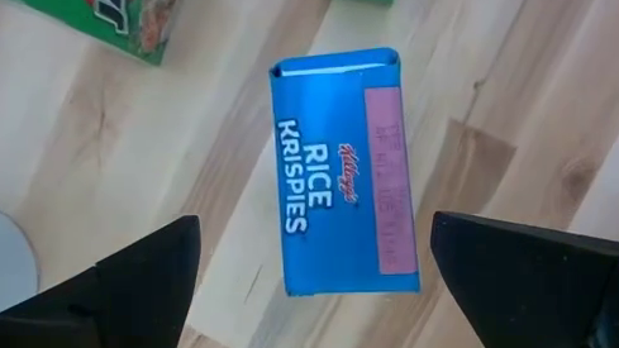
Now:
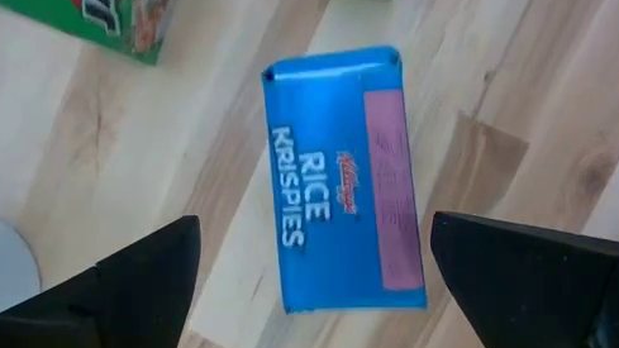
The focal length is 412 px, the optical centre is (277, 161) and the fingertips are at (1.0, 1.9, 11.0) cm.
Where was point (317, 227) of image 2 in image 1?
[319, 214]
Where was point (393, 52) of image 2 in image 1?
[392, 54]
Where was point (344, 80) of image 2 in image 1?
[347, 78]
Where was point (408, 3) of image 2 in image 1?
[404, 12]
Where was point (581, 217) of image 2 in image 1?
[565, 217]
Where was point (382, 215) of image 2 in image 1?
[380, 204]
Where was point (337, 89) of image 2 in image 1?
[339, 85]
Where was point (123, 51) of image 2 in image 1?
[129, 50]
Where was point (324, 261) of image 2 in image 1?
[325, 246]
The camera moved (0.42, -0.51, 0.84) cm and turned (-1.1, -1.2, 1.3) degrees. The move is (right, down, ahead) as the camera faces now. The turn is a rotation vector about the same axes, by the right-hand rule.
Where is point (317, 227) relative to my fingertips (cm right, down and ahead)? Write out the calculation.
Same point in image 1: (319, 214)
Lens distortion: small
With the camera's turn undone = (319, 214) rotated by (1.1, 1.2, -1.3) degrees = (329, 205)
Parallax in y = 205 − 227 = -22 px
Pixels from centre = 205 − 161 = 44 px
Depth = (focal length × move down − pixels from centre × move ahead) / parallax = (412 × (-0.51) − 44 × 0.84) / (-22) = (-210.12 − 36.96) / (-22) = -247.08 / (-22) = 11.2 cm
Right of the camera = (x − centre x) × depth / focal length = (317 − 277) × 11.2 / 412 = 1.1 cm
Down from the camera = (y − centre y) × depth / focal length = (227 − 161) × 11.2 / 412 = 1.8 cm
Offset = (right, down, depth) − fingertips = (1.1, 1.8, 11.2) − (1.0, 1.9, 11.0) = (0.1, -0.1, 0.2) cm
Between the fingers? yes
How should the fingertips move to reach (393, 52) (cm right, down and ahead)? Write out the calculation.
Same point in image 1: (392, 54)
Lens distortion: small
With the camera's turn undone = (392, 54) rotated by (1.1, 1.2, -1.3) degrees = (399, 42)
Parallax in y = 42 − 52 = -10 px
Pixels from centre = 42 − 161 = -119 px
Depth = (focal length × move down − pixels from centre × move ahead) / parallax = (412 × (-0.51) − (-119) × 0.84) / (-10) = (-210.12 − (-99.96)) / (-10) = -110.16 / (-10) = 11.0 cm
Right of the camera = (x − centre x) × depth / focal length = (393 − 277) × 11.0 / 412 = 3.1 cm
Down from the camera = (y − centre y) × depth / focal length = (52 − 161) × 11.0 / 412 = -2.9 cm
Offset = (right, down, depth) − fingertips = (3.1, -2.9, 11.0) − (1.0, 1.9, 11.0) = (2.1, -4.8, 0.0) cm
Between the fingers? no
